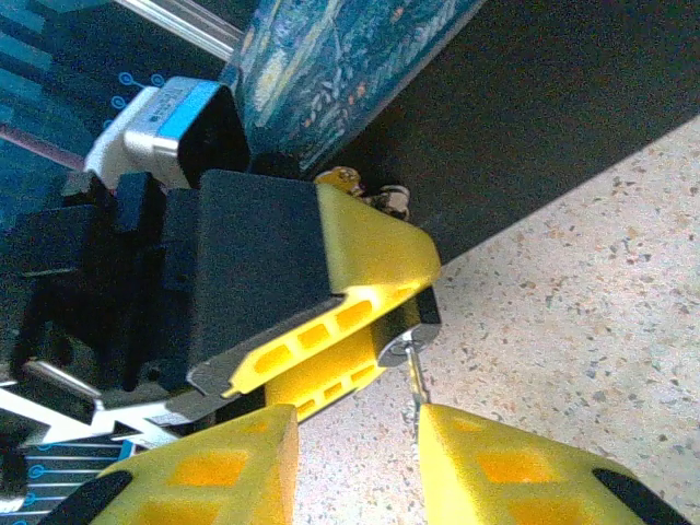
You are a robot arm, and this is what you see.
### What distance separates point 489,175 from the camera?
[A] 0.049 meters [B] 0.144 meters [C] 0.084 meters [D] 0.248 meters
B

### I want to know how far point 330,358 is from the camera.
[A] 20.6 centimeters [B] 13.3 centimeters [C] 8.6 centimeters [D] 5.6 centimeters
B

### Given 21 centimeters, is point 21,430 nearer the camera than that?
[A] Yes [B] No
A

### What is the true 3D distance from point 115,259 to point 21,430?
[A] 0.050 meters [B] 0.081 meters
A

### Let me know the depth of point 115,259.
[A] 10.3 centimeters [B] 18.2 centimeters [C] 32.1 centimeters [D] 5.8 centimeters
A

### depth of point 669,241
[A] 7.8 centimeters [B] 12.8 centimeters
B

